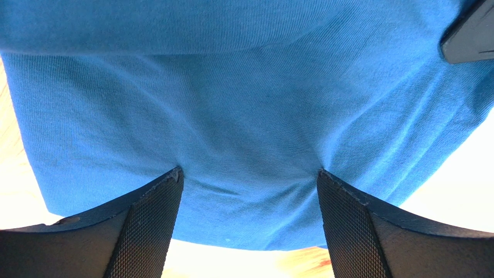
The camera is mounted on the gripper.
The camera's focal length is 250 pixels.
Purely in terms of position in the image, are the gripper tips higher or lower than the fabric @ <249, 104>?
lower
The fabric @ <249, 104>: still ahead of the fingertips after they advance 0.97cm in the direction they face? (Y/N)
Y
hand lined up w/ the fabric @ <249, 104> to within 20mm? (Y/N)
N
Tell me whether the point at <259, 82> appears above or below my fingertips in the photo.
above
